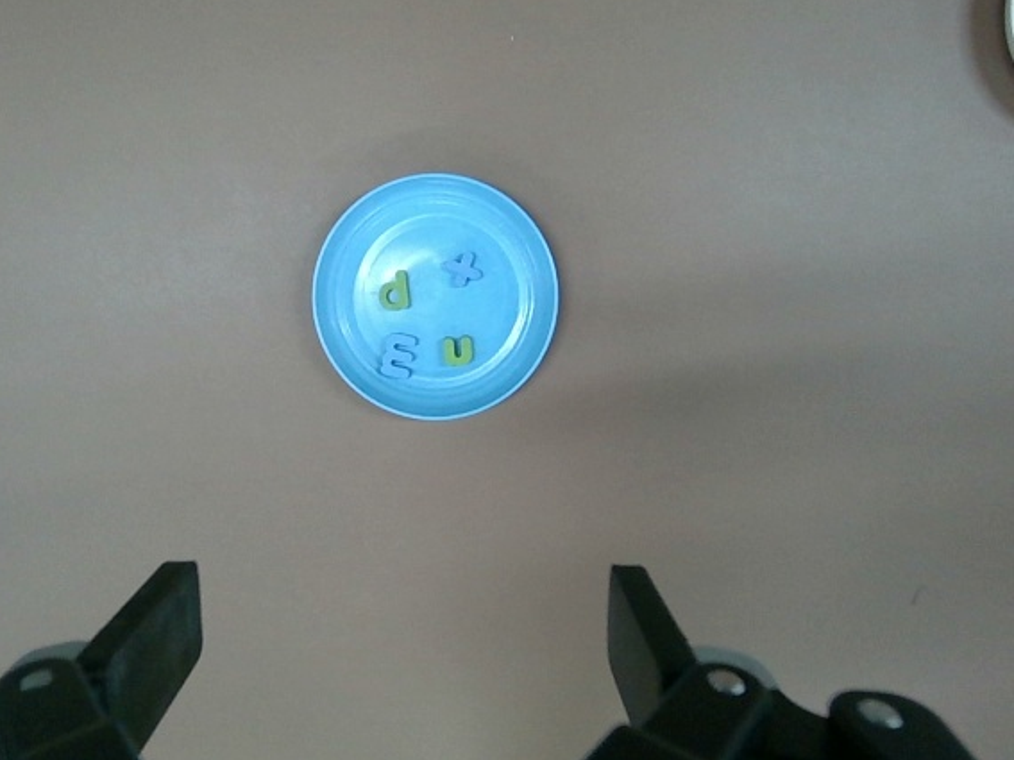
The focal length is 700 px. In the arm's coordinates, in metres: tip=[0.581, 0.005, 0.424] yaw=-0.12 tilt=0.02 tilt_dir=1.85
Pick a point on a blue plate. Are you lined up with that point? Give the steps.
Blue plate: pixel (435, 272)
Spot straight below the gripper: (440, 382)
Error right in the picture ≈ -0.002 m
Error up in the picture ≈ 0.091 m
Picture right, in the arm's axes = (cos(yaw), sin(yaw)) = (cos(-0.12), sin(-0.12)) = (0.993, -0.120)
Picture up, in the arm's axes = (-sin(yaw), cos(yaw)) = (0.120, 0.993)
Move = error right × picture right + error up × picture up = -0.002 × (0.993, -0.120) + 0.091 × (0.120, 0.993) = (0.009, 0.091) m
Goal = tip + move = (0.581, 0.005) + (0.009, 0.091) = (0.590, 0.096) m
Distance to move = √(0.009² + 0.091²) = 0.091 m
Lined up (within 0.02 m)? 0.091 ≥ 0.02, so no
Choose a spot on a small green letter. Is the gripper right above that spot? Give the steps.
Small green letter: pixel (396, 290)
Spot straight below the gripper: (440, 382)
Error right in the picture ≈ -0.035 m
Error up in the picture ≈ 0.077 m
Picture right, in the arm's axes = (cos(yaw), sin(yaw)) = (cos(-0.12), sin(-0.12)) = (0.993, -0.120)
Picture up, in the arm's axes = (-sin(yaw), cos(yaw)) = (0.120, 0.993)
Move = error right × picture right + error up × picture up = -0.035 × (0.993, -0.120) + 0.077 × (0.120, 0.993) = (-0.026, 0.081) m
Goal = tip + move = (0.581, 0.005) + (-0.026, 0.081) = (0.555, 0.086) m
Distance to move = √((-0.026)² + 0.081²) = 0.085 m
Lined up (within 0.02 m)? 0.085 ≥ 0.02, so no
